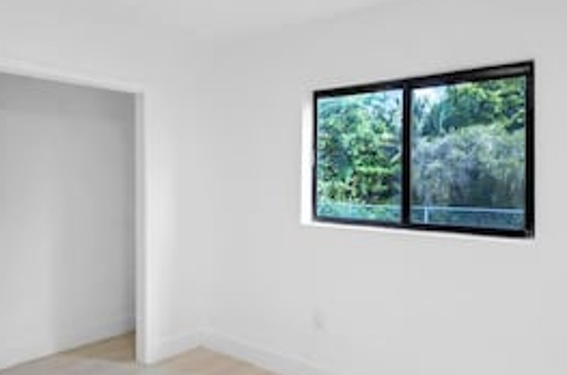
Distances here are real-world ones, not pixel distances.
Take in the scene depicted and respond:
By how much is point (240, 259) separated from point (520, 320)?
196 centimetres

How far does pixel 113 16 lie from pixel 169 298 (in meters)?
2.11

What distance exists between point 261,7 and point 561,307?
7.61 feet

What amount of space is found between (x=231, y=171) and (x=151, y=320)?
129 cm

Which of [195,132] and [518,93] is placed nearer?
[518,93]

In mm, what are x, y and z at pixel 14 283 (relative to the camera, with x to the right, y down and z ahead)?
(-2072, 732, 3713)

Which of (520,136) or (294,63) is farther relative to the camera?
(294,63)

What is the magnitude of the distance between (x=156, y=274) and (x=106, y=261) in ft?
2.67

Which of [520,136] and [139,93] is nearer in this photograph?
[520,136]

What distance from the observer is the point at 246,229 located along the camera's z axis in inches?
158

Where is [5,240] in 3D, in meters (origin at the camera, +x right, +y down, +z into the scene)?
(-2.12, 0.40, 3.67)

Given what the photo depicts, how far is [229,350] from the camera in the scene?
13.3 ft

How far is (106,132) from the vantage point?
438 cm

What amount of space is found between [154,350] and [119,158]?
1.71 m

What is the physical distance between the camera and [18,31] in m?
2.88

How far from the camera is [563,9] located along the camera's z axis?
2.72 meters

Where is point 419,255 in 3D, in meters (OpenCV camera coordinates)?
(0.75, 0.40, 3.18)

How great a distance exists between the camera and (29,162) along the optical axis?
151 inches

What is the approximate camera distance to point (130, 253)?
4.64 meters

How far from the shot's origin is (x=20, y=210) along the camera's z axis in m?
3.77

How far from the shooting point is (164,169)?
3.90 m
